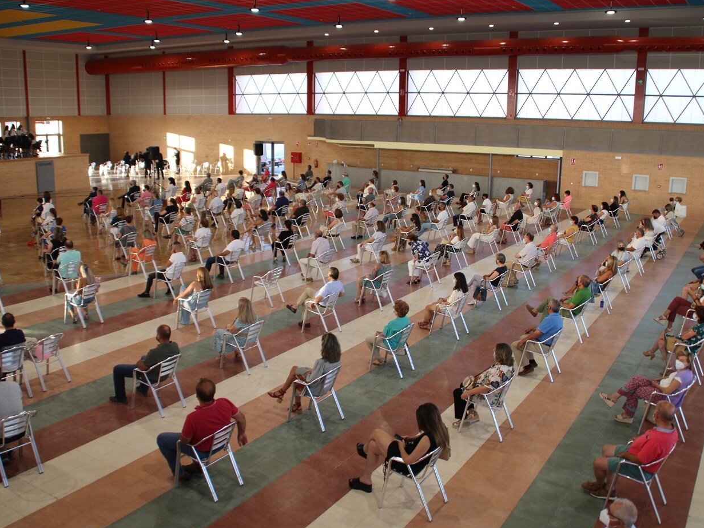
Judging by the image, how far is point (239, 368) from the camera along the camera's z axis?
1066 cm

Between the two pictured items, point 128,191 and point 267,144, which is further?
point 267,144

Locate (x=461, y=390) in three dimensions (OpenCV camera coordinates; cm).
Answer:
(144, 165, 872)

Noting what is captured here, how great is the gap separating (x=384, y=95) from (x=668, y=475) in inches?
1099

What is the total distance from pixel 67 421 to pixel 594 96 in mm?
25556

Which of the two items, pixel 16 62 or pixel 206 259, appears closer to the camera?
pixel 206 259

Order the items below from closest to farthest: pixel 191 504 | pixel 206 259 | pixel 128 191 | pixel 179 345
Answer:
pixel 191 504, pixel 179 345, pixel 206 259, pixel 128 191

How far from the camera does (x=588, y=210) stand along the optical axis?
2787 centimetres

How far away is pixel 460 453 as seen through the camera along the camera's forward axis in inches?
323

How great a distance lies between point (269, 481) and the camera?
7510mm

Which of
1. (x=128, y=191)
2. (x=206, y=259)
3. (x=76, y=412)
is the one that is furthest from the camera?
(x=128, y=191)

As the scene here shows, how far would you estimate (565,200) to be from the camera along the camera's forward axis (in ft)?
80.3

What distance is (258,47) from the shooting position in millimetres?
35209

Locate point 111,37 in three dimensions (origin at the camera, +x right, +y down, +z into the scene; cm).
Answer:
(-1208, -1136, 3321)

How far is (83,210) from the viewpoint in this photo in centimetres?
2463

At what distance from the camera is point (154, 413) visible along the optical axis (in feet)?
29.9

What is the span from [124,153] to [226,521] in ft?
133

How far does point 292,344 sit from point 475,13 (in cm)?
1814

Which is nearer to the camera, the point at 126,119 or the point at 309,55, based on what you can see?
the point at 309,55

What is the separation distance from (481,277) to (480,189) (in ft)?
58.8

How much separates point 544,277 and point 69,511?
12589 mm

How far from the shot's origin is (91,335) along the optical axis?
39.4ft

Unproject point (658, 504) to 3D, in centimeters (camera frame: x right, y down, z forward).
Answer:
(331, 259, 722)
